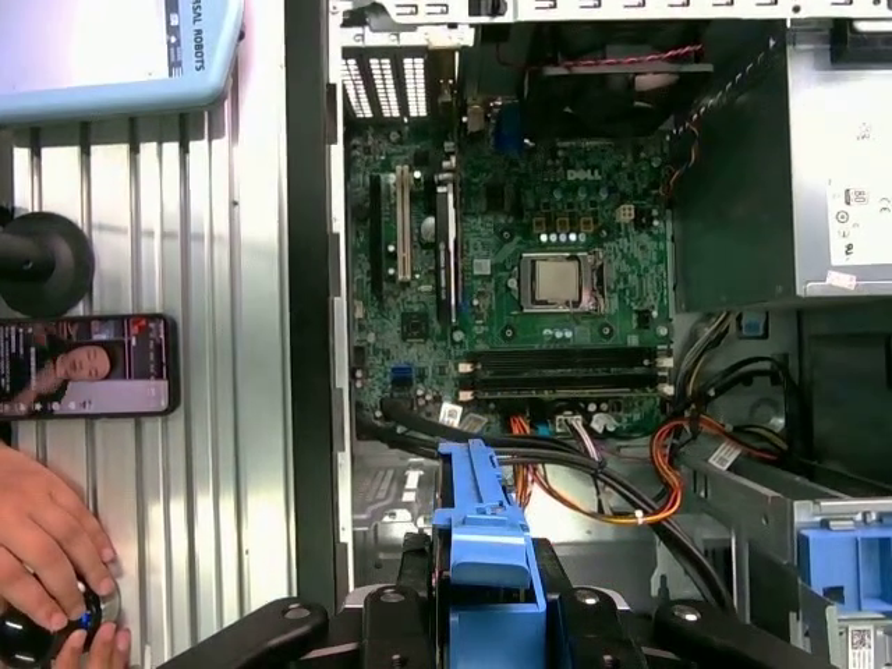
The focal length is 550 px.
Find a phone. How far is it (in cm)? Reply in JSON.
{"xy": [78, 365], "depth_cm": 42.3}
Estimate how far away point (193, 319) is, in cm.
43.6
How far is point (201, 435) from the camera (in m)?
0.436
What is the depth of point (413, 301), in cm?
42.1
